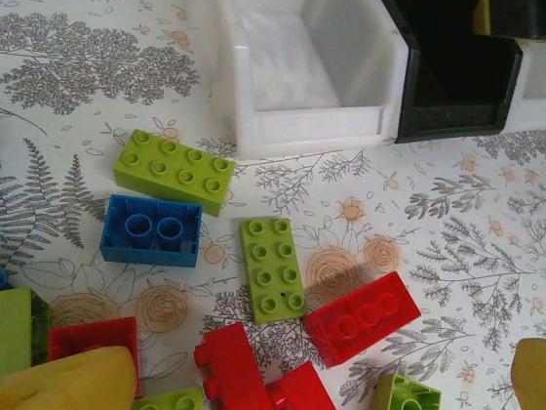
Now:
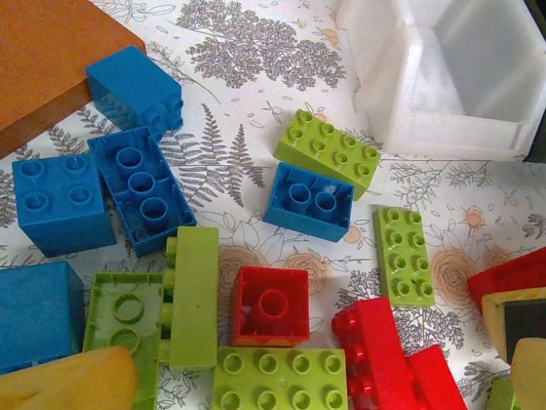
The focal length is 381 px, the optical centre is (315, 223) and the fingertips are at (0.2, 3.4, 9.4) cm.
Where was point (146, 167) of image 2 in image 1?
out of view
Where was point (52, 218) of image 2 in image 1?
out of view
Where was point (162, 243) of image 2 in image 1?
out of view
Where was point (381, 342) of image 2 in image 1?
[236, 375]
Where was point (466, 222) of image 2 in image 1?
[343, 215]
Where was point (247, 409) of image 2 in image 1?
out of view
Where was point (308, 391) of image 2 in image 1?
out of view
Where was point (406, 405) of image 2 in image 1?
out of view
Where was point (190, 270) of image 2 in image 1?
out of view
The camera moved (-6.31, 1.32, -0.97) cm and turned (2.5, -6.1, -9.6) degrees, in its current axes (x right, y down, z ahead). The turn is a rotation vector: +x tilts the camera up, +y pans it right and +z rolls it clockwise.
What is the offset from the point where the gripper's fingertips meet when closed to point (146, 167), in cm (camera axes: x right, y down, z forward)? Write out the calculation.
Same point in image 1: out of view, so can't triangulate
Depth ≈ 20.6 cm
Right of the camera = (x − centre x) × depth ÷ focal length = (146 − 315) × 20.6 ÷ 381 = -9.1 cm
Down from the camera = (y − centre y) × depth ÷ focal length = (167 − 223) × 20.6 ÷ 381 = -3.0 cm
From the fingertips = (right, down, depth) − fingertips = (-9.1, -3.0, 20.6) − (0.2, 3.4, 9.4) = (-9.3, -6.4, 11.2) cm
Between the fingers? no
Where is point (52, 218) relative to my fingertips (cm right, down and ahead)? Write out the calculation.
Same point in image 1: out of view, so can't triangulate
Depth ≈ 15.7 cm
Right of the camera ≈ -11.0 cm
Down from the camera ≈ -0.2 cm
From the fingertips = (right, down, depth) − fingertips = (-11.0, -0.2, 15.7) − (0.2, 3.4, 9.4) = (-11.2, -3.6, 6.3) cm
Between the fingers? no
